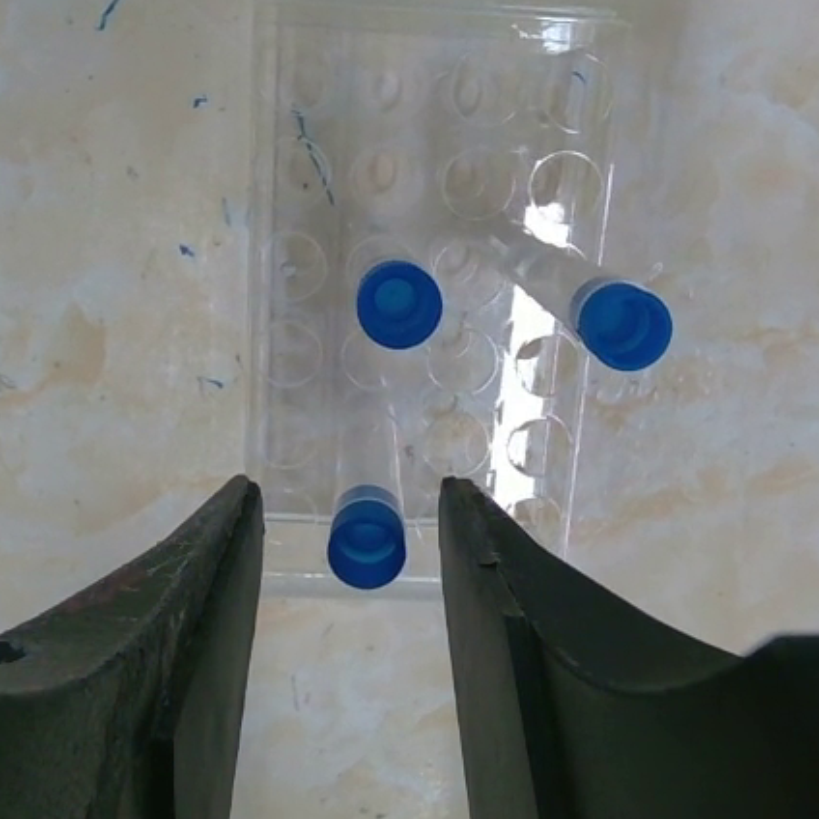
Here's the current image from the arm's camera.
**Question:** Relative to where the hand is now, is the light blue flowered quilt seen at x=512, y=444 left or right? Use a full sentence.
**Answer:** I can't answer that: there isn't a light blue flowered quilt in the photo.

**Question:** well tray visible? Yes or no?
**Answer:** Yes.

